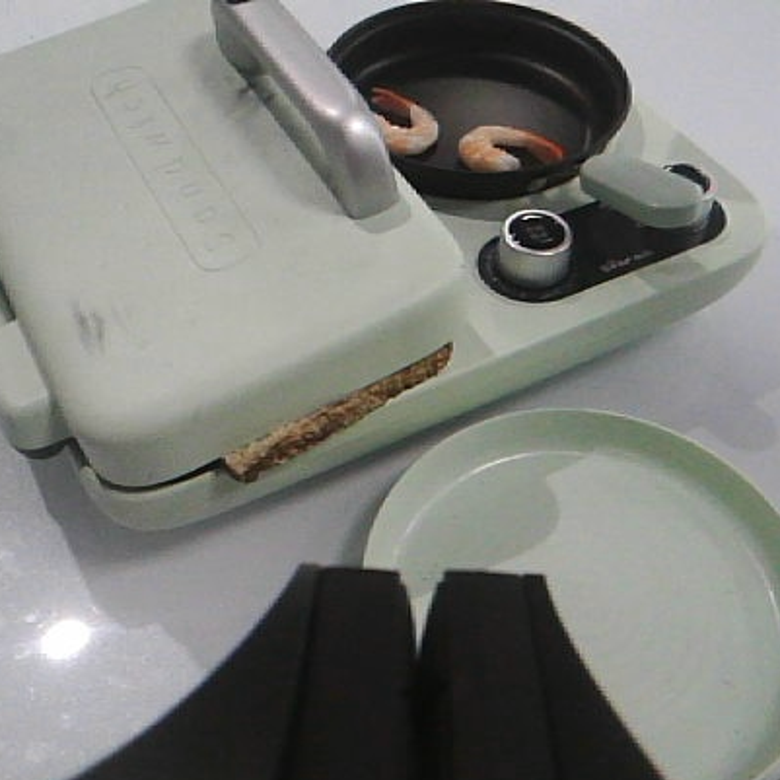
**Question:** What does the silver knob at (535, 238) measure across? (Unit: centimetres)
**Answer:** 3.3

